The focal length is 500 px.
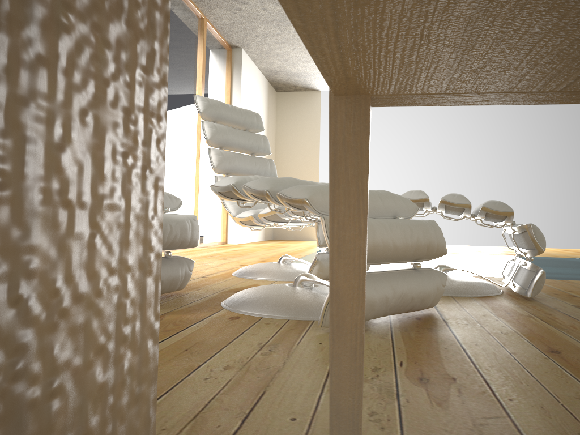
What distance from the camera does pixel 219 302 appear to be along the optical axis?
1733 millimetres

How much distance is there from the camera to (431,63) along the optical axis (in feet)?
1.10

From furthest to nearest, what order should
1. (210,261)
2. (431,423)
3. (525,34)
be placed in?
(210,261)
(431,423)
(525,34)

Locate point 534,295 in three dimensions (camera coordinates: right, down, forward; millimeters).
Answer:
(946, 359, 1940)

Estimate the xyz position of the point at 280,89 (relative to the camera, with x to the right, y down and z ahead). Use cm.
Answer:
(-16, -184, 820)

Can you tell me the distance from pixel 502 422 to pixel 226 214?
558 cm

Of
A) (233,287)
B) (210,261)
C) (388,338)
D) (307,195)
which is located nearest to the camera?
(388,338)

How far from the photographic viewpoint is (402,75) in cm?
36

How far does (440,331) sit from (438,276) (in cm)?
29

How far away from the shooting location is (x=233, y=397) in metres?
0.80

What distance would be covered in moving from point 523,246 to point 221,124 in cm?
163

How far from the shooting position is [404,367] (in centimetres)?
99

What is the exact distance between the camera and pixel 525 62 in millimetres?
328

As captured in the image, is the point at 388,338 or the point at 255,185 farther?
the point at 255,185

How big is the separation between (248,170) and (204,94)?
9.04ft

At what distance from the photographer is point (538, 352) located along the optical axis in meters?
1.14

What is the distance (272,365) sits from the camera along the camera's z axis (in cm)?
98

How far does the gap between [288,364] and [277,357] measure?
53 millimetres

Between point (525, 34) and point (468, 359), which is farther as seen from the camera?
point (468, 359)

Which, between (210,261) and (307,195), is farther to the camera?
(210,261)

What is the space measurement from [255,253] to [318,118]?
421cm

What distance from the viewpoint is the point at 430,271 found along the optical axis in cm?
161

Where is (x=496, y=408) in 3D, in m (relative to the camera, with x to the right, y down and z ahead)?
(0.32, 0.32, 0.78)
